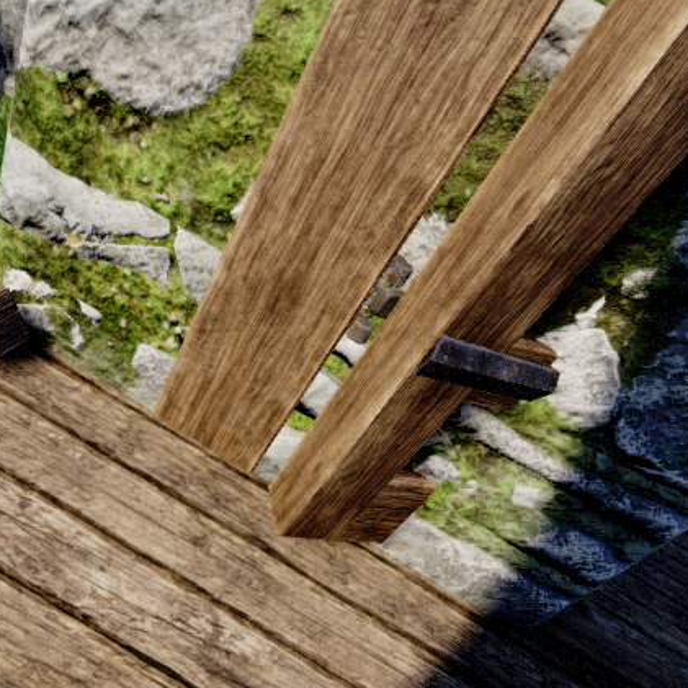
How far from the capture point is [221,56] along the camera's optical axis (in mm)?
1259

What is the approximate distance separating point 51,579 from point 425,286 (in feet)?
3.90

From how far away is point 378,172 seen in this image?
1.31 metres

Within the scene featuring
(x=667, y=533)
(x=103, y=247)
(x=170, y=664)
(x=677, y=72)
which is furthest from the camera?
(x=667, y=533)

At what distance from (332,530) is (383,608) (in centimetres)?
29

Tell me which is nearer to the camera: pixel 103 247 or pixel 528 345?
pixel 528 345

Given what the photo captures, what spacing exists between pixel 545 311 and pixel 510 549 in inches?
33.1

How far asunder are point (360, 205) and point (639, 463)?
3.43 ft

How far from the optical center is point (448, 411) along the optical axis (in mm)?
1465

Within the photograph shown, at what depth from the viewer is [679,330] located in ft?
4.51

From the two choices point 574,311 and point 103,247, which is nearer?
point 574,311

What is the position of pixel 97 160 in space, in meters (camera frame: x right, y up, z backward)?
(-0.71, 0.53, -1.43)

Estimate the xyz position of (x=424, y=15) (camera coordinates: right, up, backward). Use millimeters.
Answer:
(162, 698, -1152)

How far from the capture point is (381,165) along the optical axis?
1.30 meters

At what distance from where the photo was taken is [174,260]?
1.53 meters

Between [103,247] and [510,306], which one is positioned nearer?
[510,306]

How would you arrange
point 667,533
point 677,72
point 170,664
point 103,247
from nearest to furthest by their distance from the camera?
point 677,72, point 170,664, point 103,247, point 667,533

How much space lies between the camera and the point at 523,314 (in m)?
1.29

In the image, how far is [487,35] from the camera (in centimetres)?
115

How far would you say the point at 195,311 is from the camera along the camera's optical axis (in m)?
1.59

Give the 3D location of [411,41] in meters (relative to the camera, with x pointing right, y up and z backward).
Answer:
(0.14, 0.66, -1.18)

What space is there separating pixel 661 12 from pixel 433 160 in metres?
0.46

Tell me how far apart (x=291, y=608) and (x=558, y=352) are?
1041 mm
